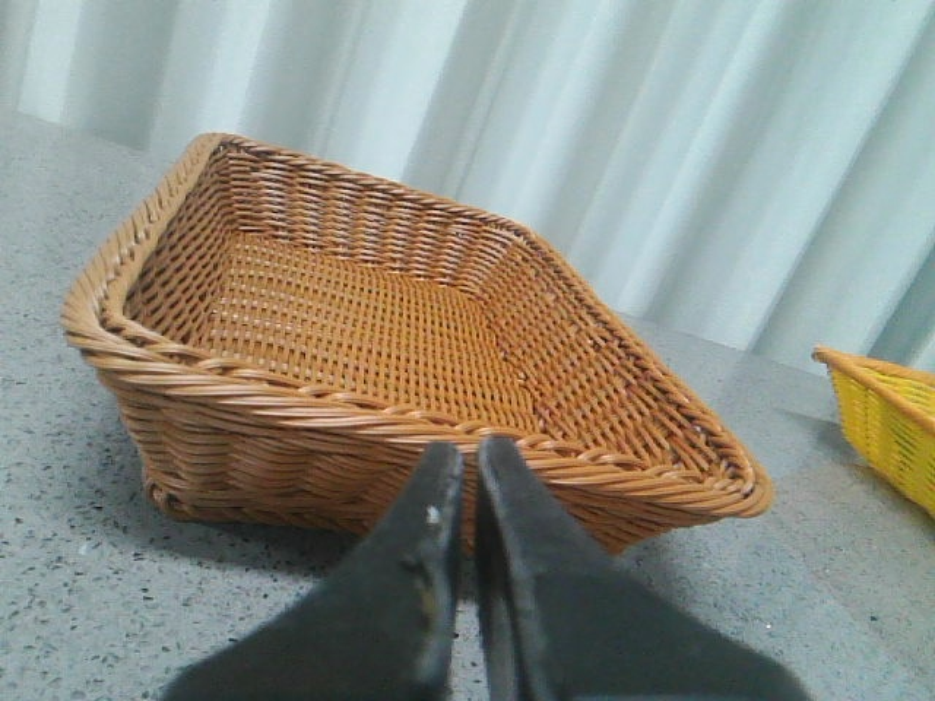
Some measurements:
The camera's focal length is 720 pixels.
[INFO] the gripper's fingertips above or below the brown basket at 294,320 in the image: below
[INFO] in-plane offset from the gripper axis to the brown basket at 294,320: 8.5 cm left, 5.6 cm down
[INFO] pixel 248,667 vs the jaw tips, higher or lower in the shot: lower
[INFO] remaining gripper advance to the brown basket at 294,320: 24.6 cm
